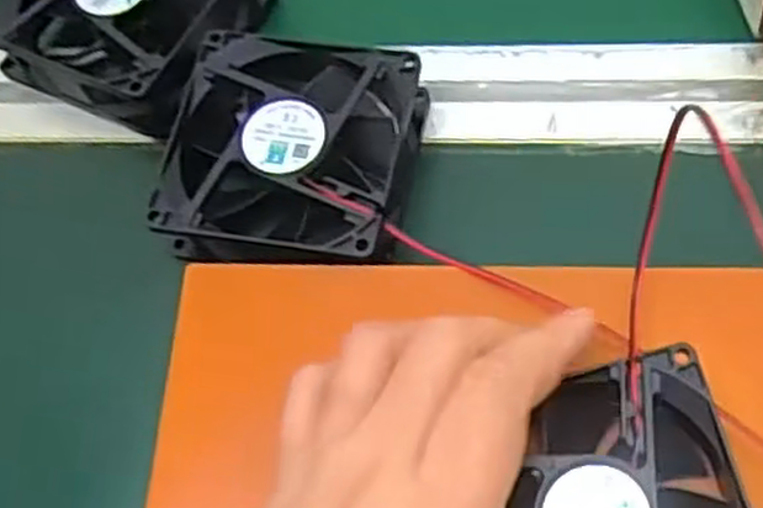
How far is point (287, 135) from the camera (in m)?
0.30
